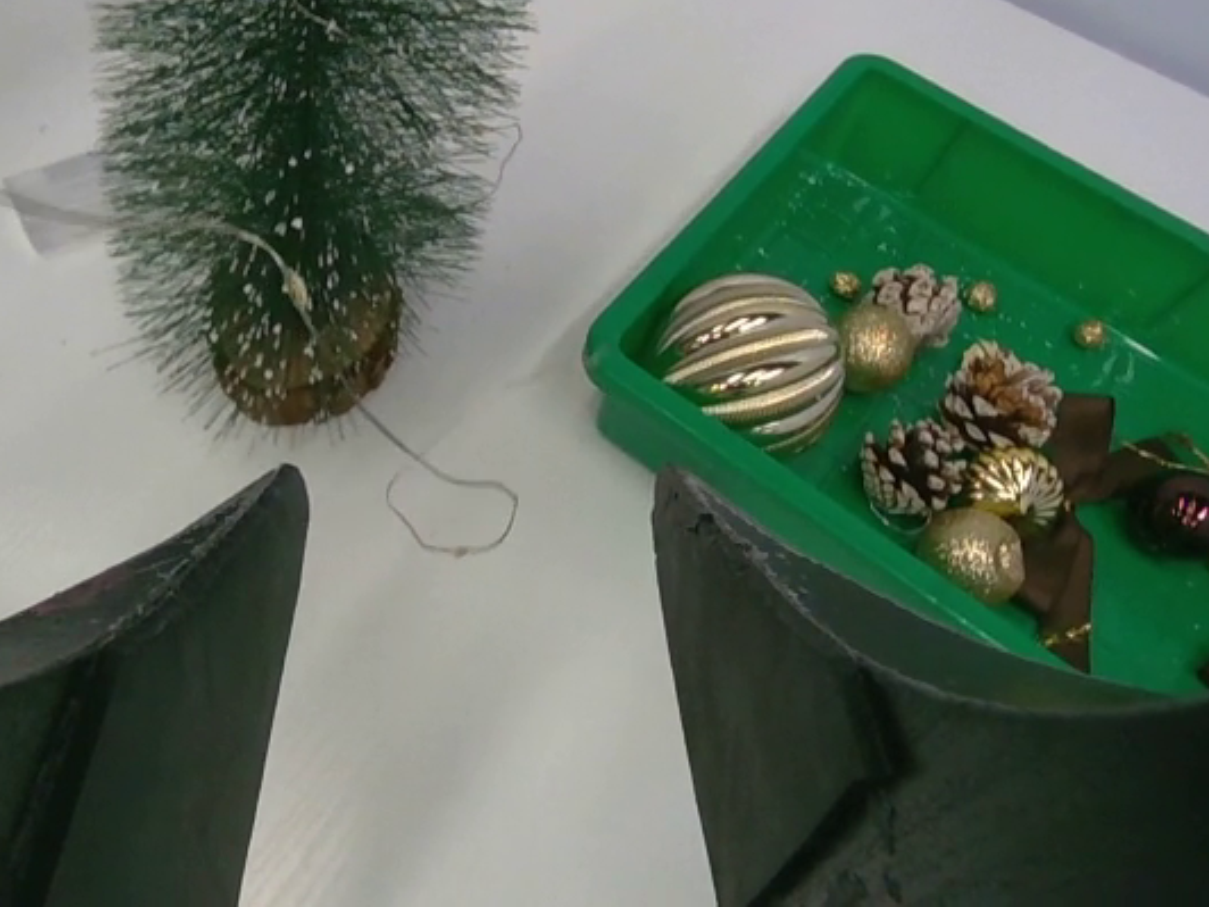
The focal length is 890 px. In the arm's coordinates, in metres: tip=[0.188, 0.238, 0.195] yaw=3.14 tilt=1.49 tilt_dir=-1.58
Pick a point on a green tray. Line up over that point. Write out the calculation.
Green tray: pixel (889, 173)
Where the gripper would land: (430, 745)
Gap right in the picture ≈ 0.222 m
Gap up in the picture ≈ 0.272 m
Picture right, in the arm's axes = (cos(yaw), sin(yaw)) = (cos(3.14), sin(3.14)) = (-1.000, 0.002)
Picture up, in the arm's axes = (-sin(yaw), cos(yaw)) = (-0.002, -1.000)
Move = gap right × picture right + gap up × picture up = 0.222 × (-1.000, 0.002) + 0.272 × (-0.002, -1.000) = (-0.223, -0.272) m
New position = tip + move = (0.188, 0.238) + (-0.223, -0.272) = (-0.035, -0.034) m
Length of the move = √((-0.223)² + (-0.272)²) = 0.352 m
Already lined up (within 0.02 m)? 0.352 ≥ 0.02, so no
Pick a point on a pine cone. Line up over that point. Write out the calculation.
Pine cone: pixel (998, 405)
Where the gripper would land: (430, 745)
Gap right in the picture ≈ 0.220 m
Gap up in the picture ≈ 0.121 m
Picture right, in the arm's axes = (cos(yaw), sin(yaw)) = (cos(3.14), sin(3.14)) = (-1.000, 0.002)
Picture up, in the arm's axes = (-sin(yaw), cos(yaw)) = (-0.002, -1.000)
Move = gap right × picture right + gap up × picture up = 0.220 × (-1.000, 0.002) + 0.121 × (-0.002, -1.000) = (-0.220, -0.121) m
New position = tip + move = (0.188, 0.238) + (-0.220, -0.121) = (-0.032, 0.117) m
Length of the move = √((-0.220)² + (-0.121)²) = 0.251 m
Already lined up (within 0.02 m)? 0.251 ≥ 0.02, so no
